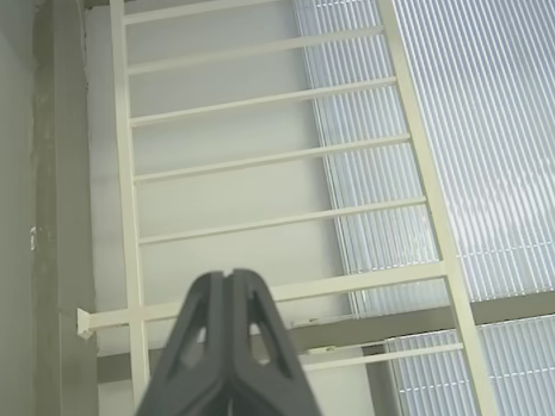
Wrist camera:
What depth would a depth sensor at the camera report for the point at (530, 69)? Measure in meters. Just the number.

1.55

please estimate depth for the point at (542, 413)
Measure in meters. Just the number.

1.37

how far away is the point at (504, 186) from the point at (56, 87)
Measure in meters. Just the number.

1.14

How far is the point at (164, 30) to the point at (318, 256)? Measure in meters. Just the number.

0.74

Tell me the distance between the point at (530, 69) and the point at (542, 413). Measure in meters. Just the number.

0.85

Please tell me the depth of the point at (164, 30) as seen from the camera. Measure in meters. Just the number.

1.55

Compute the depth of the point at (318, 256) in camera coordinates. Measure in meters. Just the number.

1.43

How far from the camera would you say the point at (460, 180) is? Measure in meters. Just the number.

1.49

